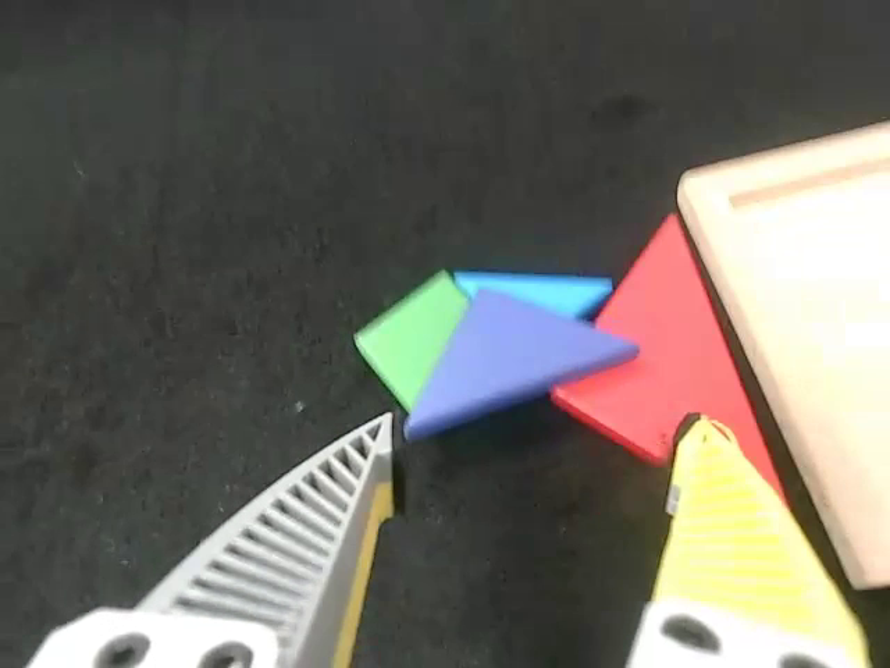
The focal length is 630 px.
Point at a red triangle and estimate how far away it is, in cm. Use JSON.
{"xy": [675, 369], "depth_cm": 17.2}
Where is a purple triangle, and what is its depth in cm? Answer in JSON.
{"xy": [508, 355], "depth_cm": 16.9}
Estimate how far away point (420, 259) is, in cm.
20.8
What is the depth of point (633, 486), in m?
0.166
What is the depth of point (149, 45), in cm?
27.9
